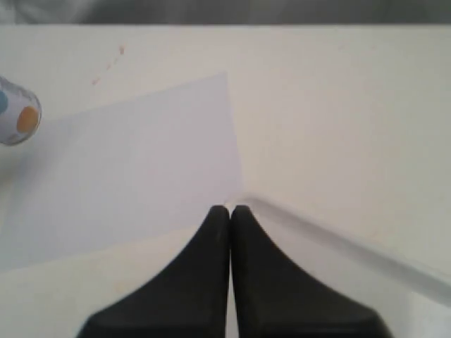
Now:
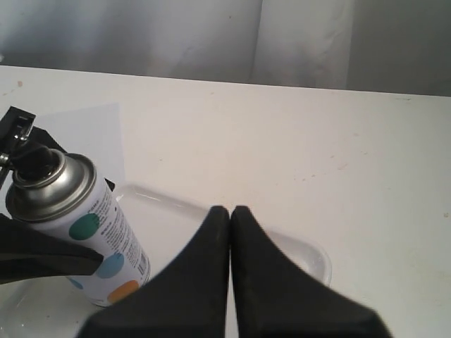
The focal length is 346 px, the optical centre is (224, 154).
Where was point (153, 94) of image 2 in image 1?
[260, 55]
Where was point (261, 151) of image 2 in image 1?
[414, 137]
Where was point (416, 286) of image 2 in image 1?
out of view
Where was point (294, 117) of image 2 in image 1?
out of view
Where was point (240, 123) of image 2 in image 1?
[380, 93]
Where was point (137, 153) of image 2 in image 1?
[249, 144]
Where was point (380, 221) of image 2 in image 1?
out of view
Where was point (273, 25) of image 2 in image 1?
out of view
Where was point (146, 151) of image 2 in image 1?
[261, 141]
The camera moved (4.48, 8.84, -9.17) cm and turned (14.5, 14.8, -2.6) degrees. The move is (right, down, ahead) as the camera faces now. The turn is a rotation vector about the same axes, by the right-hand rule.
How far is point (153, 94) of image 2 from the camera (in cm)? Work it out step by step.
In image 1: (260, 55)
Lens distortion: small
Without the rotation = (260, 55) rotated by (-14.5, -14.8, 2.6) degrees = (172, 145)
Parallax in y = 145 - 94 = 51 px
Pixels from centre = 145 - 154 = -9 px
Depth = (focal length × move down - pixels from centre × move ahead) / parallax = (346 × 8.84 - (-9) × (-9.17)) / 51 = (3058.64 - 82.53) / 51 = 2976.11 / 51 = 58.4 cm
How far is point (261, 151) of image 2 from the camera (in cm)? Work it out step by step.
In image 1: (414, 137)
Lens distortion: small
Without the rotation = (414, 137) rotated by (-14.5, -14.8, 2.6) degrees = (311, 229)
Parallax in y = 229 - 151 = 78 px
Pixels from centre = 229 - 154 = 75 px
Depth = (focal length × move down - pixels from centre × move ahead) / parallax = (346 × 8.84 - 75 × (-9.17)) / 78 = (3058.64 - (-687.75)) / 78 = 3746.39 / 78 = 48.0 cm
